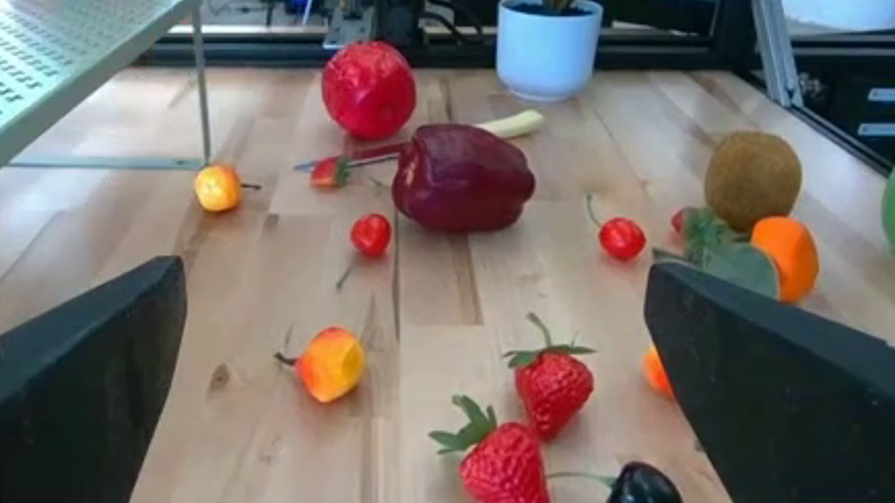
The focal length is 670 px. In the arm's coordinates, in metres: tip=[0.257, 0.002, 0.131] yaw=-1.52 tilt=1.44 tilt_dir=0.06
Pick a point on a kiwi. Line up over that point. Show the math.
Kiwi: at (753, 174)
Spot straight below the gripper: below the picture
Offset right in the picture ~ 0.237 m
Offset up in the picture ~ 0.285 m
Picture right, in the arm's axes = (cos(yaw), sin(yaw)) = (cos(-1.52), sin(-1.52)) = (0.051, -0.999)
Picture up, in the arm's axes = (-sin(yaw), cos(yaw)) = (0.999, 0.051)
Move = offset right * picture right + offset up * picture up = 0.237 * (0.051, -0.999) + 0.285 * (0.999, 0.051) = (0.297, -0.222) m
Target = tip + move = (0.257, 0.002) + (0.297, -0.222) = (0.554, -0.220) m
Distance to move = sqrt(0.297**2 + (-0.222)**2) = 0.371 m
Already lined up (within 0.02 m)? 0.371 >= 0.02, so no
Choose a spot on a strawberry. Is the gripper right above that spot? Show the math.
Strawberry: at (551, 378)
Spot straight below the gripper: below the picture
Offset right in the picture ~ 0.068 m
Offset up in the picture ~ 0.119 m
Picture right, in the arm's axes = (cos(yaw), sin(yaw)) = (cos(-1.52), sin(-1.52)) = (0.051, -0.999)
Picture up, in the arm's axes = (-sin(yaw), cos(yaw)) = (0.999, 0.051)
Move = offset right * picture right + offset up * picture up = 0.068 * (0.051, -0.999) + 0.119 * (0.999, 0.051) = (0.122, -0.062) m
Target = tip + move = (0.257, 0.002) + (0.122, -0.062) = (0.379, -0.060) m
Distance to move = sqrt(0.122**2 + (-0.062)**2) = 0.137 m
Lined up (within 0.02 m)? 0.137 >= 0.02, so no
